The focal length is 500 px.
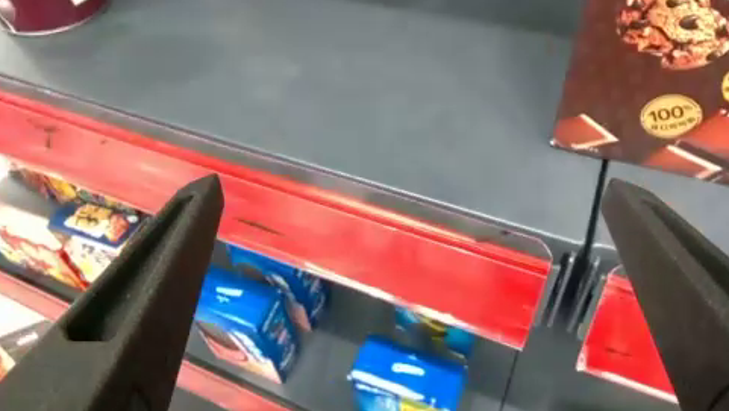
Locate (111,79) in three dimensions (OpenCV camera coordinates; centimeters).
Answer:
(-13.9, -6.9, 27.6)

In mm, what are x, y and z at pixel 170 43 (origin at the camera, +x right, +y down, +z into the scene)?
(-115, -96, 296)

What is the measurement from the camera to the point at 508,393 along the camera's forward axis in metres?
0.552

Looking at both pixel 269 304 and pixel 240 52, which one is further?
pixel 269 304

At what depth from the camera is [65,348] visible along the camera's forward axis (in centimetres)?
7.4

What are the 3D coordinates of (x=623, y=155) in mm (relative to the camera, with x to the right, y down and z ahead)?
(109, -21, 204)

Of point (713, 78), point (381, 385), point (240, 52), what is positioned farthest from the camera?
point (381, 385)

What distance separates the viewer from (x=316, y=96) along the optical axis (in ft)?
0.827

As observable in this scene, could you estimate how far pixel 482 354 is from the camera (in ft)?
1.911

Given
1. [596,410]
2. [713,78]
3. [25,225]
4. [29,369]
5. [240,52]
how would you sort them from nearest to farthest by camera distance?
1. [29,369]
2. [713,78]
3. [240,52]
4. [596,410]
5. [25,225]

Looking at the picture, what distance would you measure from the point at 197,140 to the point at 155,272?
6.27 inches

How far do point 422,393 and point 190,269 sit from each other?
0.374 metres

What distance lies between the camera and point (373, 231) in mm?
208

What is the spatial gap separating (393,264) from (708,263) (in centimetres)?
13.2

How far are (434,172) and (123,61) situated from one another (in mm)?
196

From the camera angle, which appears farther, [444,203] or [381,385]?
[381,385]

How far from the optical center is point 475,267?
19.3cm

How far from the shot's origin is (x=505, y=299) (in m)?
0.194

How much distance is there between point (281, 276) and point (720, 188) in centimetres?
38.6

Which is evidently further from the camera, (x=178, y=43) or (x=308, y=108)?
(x=178, y=43)

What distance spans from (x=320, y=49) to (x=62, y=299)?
22.62 inches

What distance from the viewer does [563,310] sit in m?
0.198

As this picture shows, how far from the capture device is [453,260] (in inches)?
7.73
